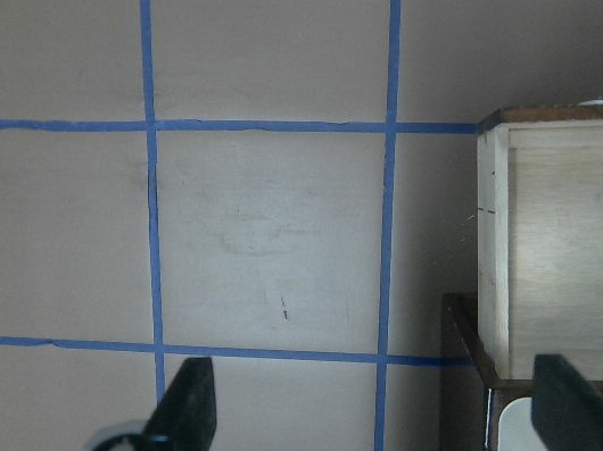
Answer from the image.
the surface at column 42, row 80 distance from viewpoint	551 mm.
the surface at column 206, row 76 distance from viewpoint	527 mm.
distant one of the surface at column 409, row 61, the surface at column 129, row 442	The surface at column 409, row 61.
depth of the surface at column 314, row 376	560 mm.
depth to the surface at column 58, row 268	582 mm.
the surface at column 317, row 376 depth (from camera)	559 mm.
